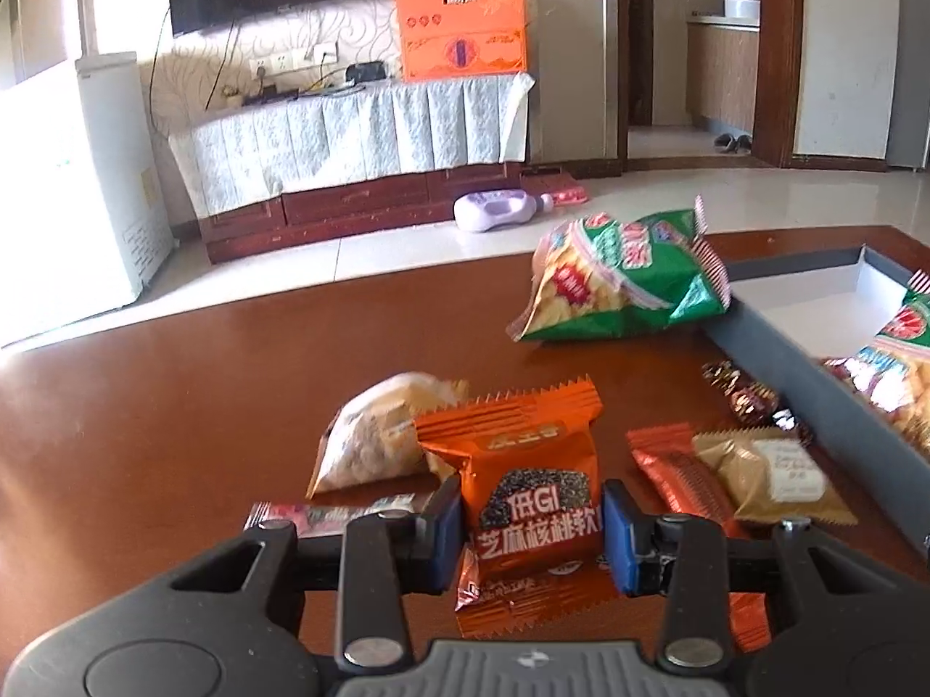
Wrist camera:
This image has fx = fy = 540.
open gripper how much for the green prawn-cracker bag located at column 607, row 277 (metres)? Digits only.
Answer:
0.080
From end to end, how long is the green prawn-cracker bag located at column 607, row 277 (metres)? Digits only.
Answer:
0.122
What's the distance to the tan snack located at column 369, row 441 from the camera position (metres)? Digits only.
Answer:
0.239
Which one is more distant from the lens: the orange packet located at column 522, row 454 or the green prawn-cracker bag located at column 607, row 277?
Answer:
green prawn-cracker bag
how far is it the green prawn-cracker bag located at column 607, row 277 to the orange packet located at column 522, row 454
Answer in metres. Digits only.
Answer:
0.214
